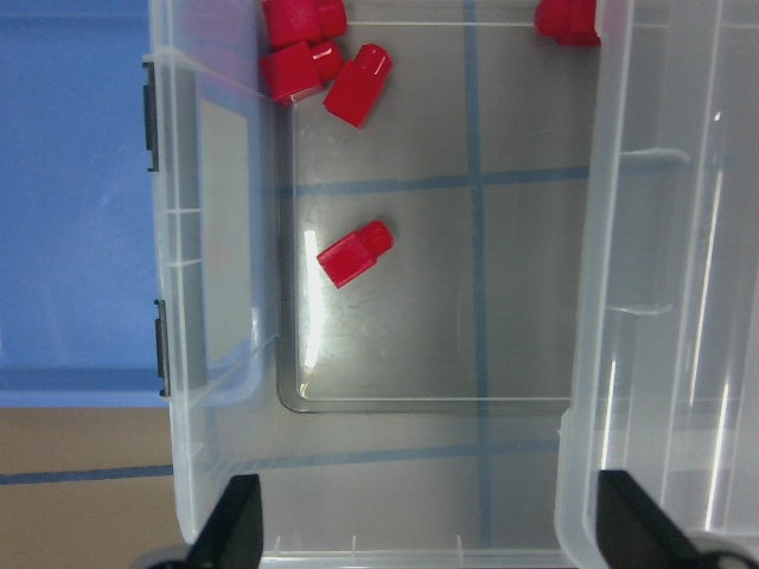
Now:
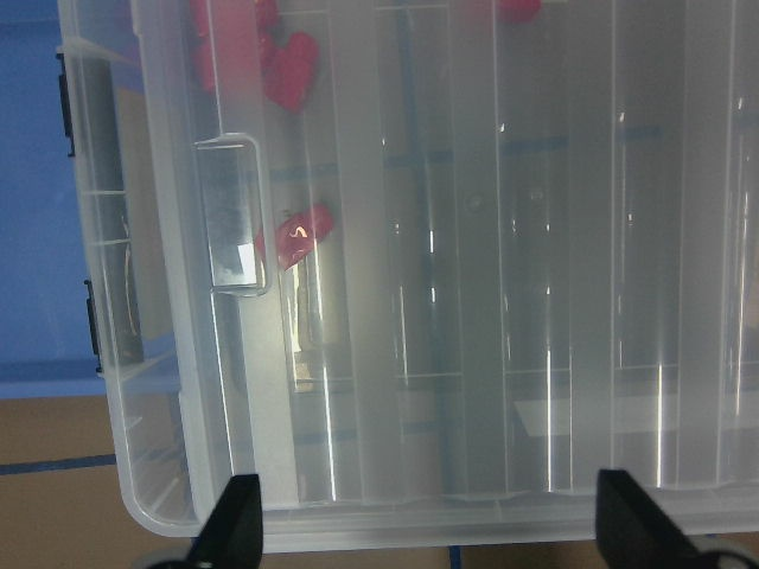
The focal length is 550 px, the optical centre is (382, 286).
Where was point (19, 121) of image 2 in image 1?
[71, 120]
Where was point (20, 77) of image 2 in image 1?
[77, 76]
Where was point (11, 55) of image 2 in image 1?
[69, 52]
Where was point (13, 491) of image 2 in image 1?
[31, 499]
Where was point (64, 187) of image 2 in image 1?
[112, 191]
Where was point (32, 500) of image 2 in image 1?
[50, 510]
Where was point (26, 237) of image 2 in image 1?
[68, 239]
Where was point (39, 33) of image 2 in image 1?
[100, 33]
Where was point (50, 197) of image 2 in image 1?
[97, 200]
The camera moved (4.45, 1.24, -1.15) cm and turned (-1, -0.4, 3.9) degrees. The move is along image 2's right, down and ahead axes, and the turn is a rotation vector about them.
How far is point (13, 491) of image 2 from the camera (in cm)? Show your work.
In image 1: (31, 499)
Lens distortion: small
Without the rotation = (31, 499) rotated by (1, 0.4, -3.9) degrees = (54, 510)
Parallax in x = 54 − 13 = 41 px
Pixels from centre = 54 − 382 = -328 px
Depth = (focal length × move right − pixels from centre × move ahead) ÷ parallax = (550 × 4.45 − (-328) × (-1.15)) ÷ 41 = (2447.5 − 377.2) ÷ 41 = 2070.3 ÷ 41 = 50.5 cm
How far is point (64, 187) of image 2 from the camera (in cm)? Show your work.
In image 1: (112, 191)
Lens distortion: small
Without the rotation = (112, 191) rotated by (1, 0.4, -3.9) degrees = (110, 200)
Parallax in x = 110 − 64 = 46 px
Pixels from centre = 110 − 382 = -272 px
Depth = (focal length × move right − pixels from centre × move ahead) ÷ parallax = (550 × 4.45 − (-272) × (-1.15)) ÷ 46 = (2447.5 − 312.8) ÷ 46 = 2134.7 ÷ 46 = 46.4 cm
